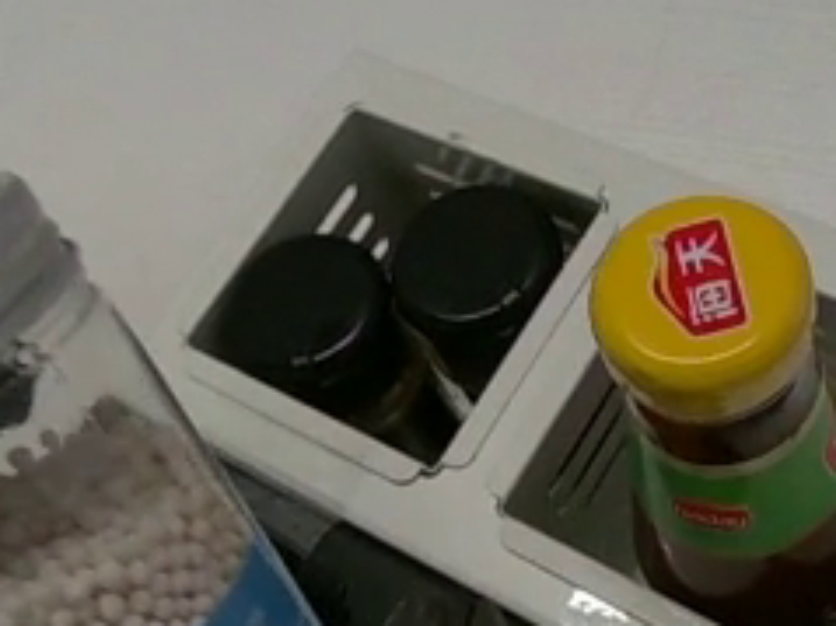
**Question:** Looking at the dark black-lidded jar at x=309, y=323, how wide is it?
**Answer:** About 3.4 cm

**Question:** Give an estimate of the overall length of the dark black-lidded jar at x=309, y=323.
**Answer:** About 5.0 cm

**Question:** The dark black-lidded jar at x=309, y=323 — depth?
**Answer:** About 31.8 cm

